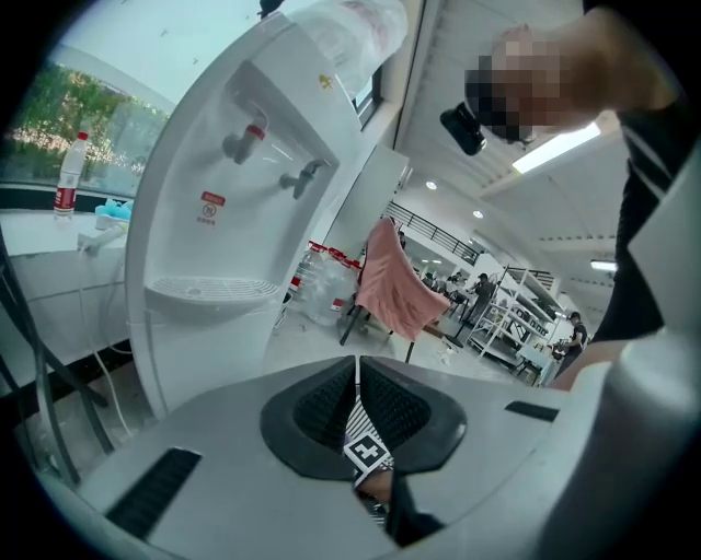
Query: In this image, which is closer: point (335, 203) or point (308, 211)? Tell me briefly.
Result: Point (308, 211) is closest.
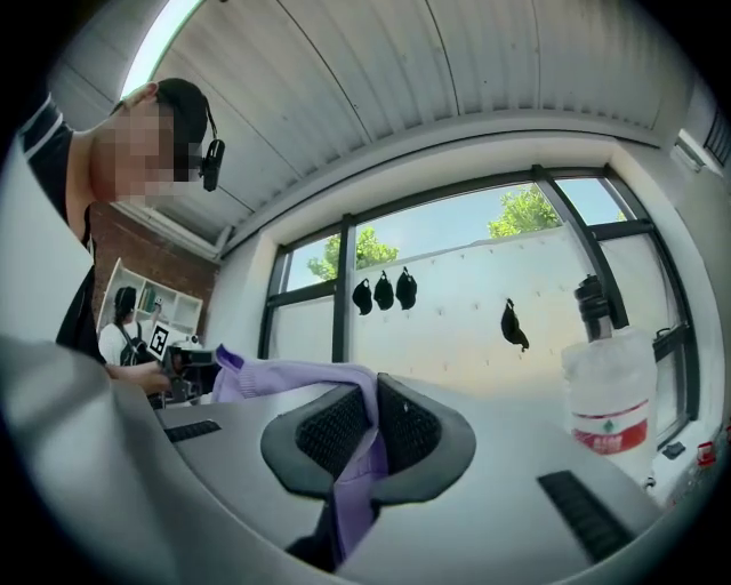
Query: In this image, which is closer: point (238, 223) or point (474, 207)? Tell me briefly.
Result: Point (474, 207) is closest.
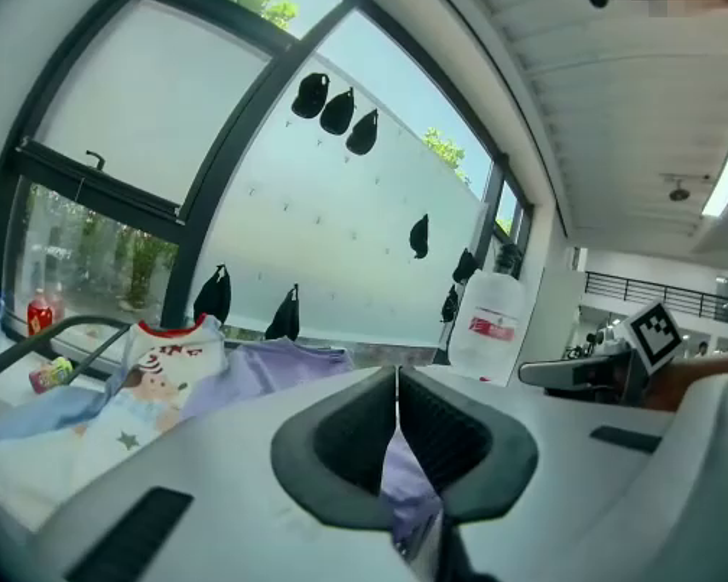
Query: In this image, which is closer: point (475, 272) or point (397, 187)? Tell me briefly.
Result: Point (475, 272) is closest.
